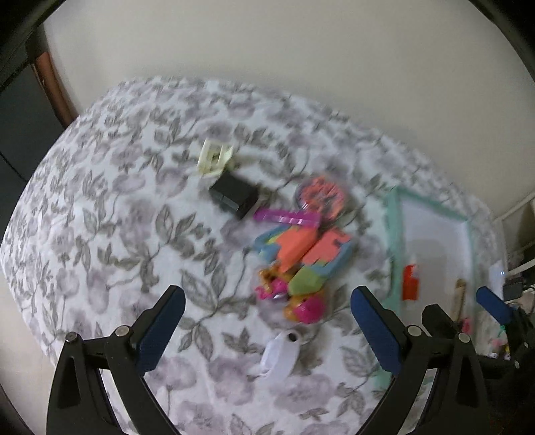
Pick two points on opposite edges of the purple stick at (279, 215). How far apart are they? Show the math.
Real size: about 8.1 cm
Edges: (254, 213), (321, 220)
Size in pixels = sqrt((321 - 254)^2 + (220 - 213)^2) = 67 px
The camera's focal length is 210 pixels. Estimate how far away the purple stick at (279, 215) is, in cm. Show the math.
Depth = focal length * real size / size in pixels = 210 * 8.1 / 67 = 25.4 cm
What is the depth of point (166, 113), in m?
0.337
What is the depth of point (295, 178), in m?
0.290
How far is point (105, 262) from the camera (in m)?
0.216
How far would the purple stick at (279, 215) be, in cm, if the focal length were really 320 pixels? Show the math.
Depth = focal length * real size / size in pixels = 320 * 8.1 / 67 = 38.7 cm
